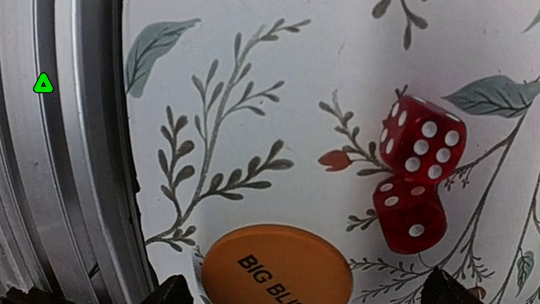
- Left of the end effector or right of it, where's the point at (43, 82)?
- Left.
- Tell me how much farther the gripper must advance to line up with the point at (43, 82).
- 1.8 cm.
